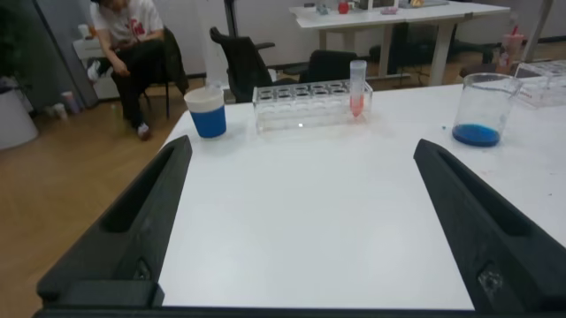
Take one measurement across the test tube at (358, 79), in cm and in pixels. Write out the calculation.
Actual span ~ 10.8 cm
Edge pixels: (358, 60), (358, 115)
Span in pixels = 115 - 60 = 55 px
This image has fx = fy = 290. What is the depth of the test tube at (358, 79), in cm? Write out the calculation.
Distance = focal length * actual span / span in pixels = 290 * 10.8 / 55 = 56.9 cm
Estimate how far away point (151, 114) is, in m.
2.608
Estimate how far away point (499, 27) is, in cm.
330.6
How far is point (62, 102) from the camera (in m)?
2.788
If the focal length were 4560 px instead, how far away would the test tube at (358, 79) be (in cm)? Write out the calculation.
Distance = focal length * actual span / span in pixels = 4560 * 10.8 / 55 = 895.4 cm
